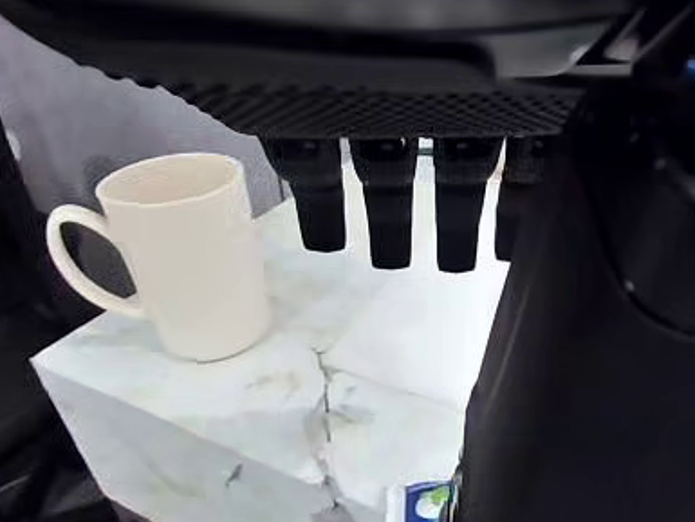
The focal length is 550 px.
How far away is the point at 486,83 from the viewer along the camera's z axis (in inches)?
2.53

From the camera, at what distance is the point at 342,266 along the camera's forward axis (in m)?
0.495

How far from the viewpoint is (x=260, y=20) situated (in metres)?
0.057

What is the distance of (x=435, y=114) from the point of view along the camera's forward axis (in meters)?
0.078

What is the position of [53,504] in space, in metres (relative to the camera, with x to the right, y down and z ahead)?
(-0.592, 0.502, 1.218)

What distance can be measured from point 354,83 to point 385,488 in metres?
0.259

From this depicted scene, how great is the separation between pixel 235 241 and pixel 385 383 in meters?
0.130

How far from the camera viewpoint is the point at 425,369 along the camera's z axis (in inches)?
14.61

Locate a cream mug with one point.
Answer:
(194, 275)

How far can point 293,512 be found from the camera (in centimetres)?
32.3

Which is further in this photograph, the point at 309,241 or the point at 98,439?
the point at 98,439

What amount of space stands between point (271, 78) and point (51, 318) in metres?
0.868

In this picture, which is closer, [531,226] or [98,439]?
[531,226]

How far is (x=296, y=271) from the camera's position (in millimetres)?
498

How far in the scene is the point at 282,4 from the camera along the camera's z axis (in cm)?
5.5

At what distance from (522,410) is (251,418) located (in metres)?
0.296

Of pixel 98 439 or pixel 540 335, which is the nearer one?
pixel 540 335

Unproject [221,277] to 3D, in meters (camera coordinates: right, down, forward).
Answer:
(-0.074, 0.010, 0.349)
